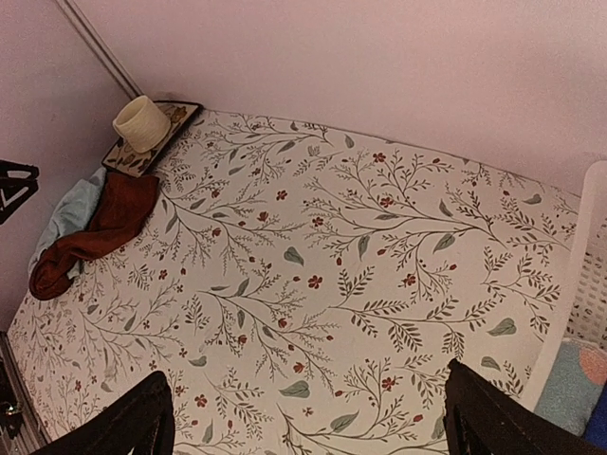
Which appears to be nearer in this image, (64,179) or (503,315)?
(503,315)

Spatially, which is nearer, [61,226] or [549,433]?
[549,433]

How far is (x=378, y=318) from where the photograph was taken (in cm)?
32.6

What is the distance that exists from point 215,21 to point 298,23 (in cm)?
14.5

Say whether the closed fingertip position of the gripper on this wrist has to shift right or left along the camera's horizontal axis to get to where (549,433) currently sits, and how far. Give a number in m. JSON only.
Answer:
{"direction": "right", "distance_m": 0.053}

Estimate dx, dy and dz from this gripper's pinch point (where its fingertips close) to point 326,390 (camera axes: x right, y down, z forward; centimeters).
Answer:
(2.1, 11.7, 20.9)

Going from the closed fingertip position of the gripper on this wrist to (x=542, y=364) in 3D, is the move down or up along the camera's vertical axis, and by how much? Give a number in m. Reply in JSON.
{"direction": "down", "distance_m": 0.044}

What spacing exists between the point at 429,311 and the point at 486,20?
11.58 inches

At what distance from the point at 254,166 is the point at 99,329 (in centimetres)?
37.1

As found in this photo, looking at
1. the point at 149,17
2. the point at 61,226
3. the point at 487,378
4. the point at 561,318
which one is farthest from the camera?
the point at 61,226

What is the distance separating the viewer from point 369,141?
455 millimetres

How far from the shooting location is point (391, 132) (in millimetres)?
432

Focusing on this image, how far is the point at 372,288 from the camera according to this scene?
0.34 metres

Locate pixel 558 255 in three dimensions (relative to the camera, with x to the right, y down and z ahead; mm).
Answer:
(288, 34, 289)

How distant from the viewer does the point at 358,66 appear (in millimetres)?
363

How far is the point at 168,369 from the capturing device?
365 mm

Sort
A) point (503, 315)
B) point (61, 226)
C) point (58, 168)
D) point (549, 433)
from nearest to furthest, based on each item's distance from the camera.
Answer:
point (549, 433) → point (503, 315) → point (61, 226) → point (58, 168)

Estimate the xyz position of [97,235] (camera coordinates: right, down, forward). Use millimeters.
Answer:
(-375, 18, 501)

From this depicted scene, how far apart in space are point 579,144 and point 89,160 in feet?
3.13

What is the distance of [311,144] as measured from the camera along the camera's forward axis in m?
0.49

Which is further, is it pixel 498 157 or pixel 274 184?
pixel 274 184

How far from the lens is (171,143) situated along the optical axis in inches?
24.28

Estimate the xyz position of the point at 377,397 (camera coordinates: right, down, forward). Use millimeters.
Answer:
(72, 170, 284)

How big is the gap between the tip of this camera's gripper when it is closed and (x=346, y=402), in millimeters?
238

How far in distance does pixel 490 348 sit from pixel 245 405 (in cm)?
26.8

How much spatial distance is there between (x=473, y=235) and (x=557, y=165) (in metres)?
0.14

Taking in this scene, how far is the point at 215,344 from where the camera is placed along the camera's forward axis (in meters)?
0.36
